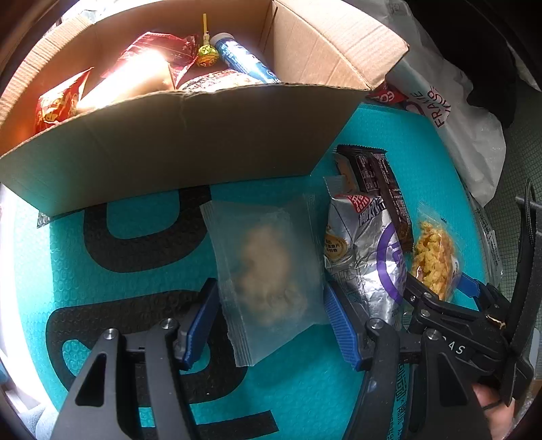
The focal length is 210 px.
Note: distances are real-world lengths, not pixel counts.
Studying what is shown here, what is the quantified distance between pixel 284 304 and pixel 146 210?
11.2cm

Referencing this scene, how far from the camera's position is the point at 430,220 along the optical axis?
184mm

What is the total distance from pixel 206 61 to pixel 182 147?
0.525 ft

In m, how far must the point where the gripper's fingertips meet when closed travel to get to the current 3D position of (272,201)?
0.057

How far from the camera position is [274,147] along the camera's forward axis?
0.109 metres

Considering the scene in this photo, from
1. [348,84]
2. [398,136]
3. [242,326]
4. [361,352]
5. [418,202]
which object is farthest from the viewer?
[398,136]

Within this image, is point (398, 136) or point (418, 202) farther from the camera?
point (398, 136)

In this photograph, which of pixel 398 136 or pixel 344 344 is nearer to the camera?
pixel 344 344

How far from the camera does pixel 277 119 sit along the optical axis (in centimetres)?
8.6

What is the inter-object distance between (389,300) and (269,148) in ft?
0.360

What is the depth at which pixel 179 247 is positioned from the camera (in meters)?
0.124

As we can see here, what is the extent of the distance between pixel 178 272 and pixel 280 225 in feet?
0.244

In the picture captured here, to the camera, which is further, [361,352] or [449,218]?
[449,218]

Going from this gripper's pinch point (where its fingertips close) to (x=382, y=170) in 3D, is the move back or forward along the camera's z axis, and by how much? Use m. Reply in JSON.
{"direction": "forward", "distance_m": 0.023}

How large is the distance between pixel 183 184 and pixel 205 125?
0.060m

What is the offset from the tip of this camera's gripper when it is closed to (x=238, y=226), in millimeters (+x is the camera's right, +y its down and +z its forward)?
(-21, -36, 5)

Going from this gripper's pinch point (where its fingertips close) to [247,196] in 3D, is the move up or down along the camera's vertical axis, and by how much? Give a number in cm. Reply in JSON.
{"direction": "up", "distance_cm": 5.8}

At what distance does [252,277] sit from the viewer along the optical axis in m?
0.129

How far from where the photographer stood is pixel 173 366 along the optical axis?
0.053 m

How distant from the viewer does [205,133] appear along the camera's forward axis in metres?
0.082

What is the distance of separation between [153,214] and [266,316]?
0.100 m

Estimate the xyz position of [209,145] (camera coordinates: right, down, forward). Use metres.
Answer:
(-0.030, -0.041, 0.092)

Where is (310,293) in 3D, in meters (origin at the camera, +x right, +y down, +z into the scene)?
(0.026, 0.043, 0.132)

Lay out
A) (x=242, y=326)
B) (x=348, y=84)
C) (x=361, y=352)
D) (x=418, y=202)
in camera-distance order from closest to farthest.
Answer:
(x=361, y=352)
(x=348, y=84)
(x=242, y=326)
(x=418, y=202)

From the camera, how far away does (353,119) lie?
0.195 m

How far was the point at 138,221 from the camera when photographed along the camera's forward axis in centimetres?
12.1

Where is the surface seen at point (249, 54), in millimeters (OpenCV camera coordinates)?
(-21, -174, 153)
